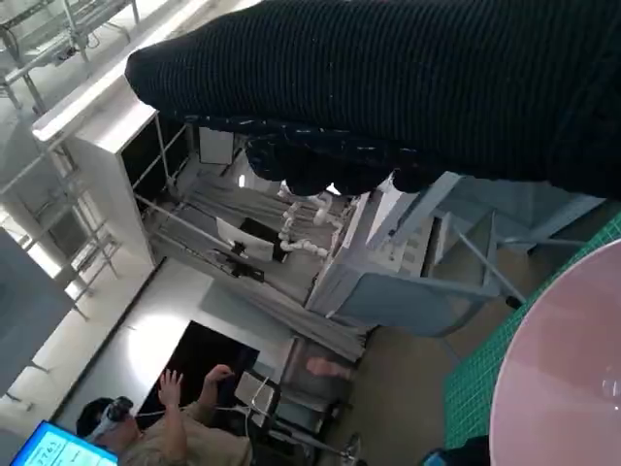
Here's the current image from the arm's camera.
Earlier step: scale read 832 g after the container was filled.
distance camera the spot at 408,87
(in inches)
=> about 2.7 in
Point 569,86 and point 199,83: which is further from the camera?
=> point 199,83
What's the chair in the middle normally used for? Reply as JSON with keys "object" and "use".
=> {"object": "chair", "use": "sitting on"}
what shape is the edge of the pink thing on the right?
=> Its visible edge is smoothly curved, like part of a circle.
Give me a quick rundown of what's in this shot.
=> A tilted view of an indoor workspace with a dark ribbed object across the top, a pink rounded item on a green surface at right, a chair, metal framing, and a person with raised hands at lower left.
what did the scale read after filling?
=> The scale read 832 g.
Report the depth value at point 332,57. (in inches)
=> about 2.8 in
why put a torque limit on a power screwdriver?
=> It stops the driver from overtightening and stripping or breaking the fastener.
